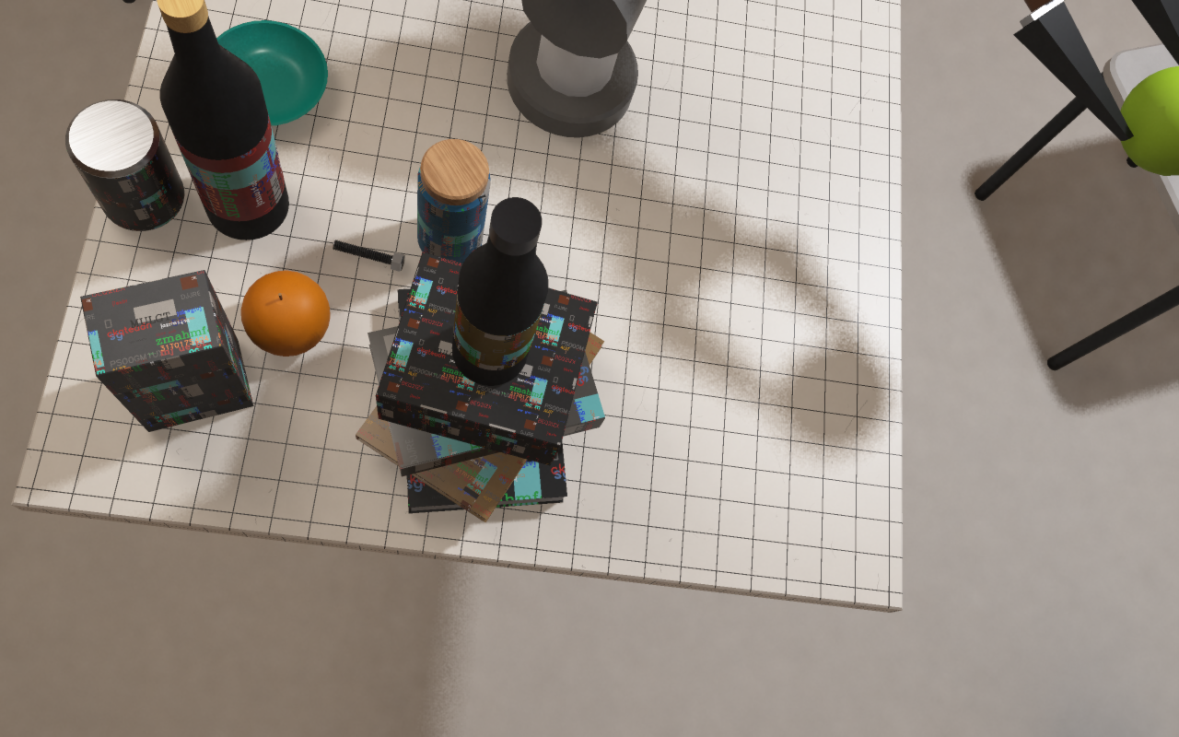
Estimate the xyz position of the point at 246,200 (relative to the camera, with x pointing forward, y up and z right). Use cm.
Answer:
(90.6, 14.5, -29.6)

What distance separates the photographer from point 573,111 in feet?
3.389

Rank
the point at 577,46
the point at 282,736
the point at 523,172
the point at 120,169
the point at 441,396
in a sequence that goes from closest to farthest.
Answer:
the point at 441,396
the point at 120,169
the point at 577,46
the point at 523,172
the point at 282,736

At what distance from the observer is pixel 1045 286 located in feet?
6.979

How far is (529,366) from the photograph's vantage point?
2.720 ft

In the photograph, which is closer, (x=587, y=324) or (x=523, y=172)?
(x=587, y=324)

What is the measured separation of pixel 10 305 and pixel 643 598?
3.913 feet

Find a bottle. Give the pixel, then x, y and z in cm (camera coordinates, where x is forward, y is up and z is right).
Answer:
(500,297), at (66.9, 4.6, -5.7)

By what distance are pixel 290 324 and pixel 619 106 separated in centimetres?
39.3

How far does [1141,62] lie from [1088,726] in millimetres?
1150

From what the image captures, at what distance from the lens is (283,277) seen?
0.903 meters

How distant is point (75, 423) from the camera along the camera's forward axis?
900 millimetres

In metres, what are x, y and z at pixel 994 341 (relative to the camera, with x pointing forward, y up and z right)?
(2.069, 0.054, 0.799)

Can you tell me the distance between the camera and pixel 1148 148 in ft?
2.602

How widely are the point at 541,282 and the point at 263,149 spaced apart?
319 mm

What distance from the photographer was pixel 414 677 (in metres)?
1.705

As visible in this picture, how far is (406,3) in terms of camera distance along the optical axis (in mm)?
1083

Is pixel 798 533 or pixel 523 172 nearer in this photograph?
pixel 798 533
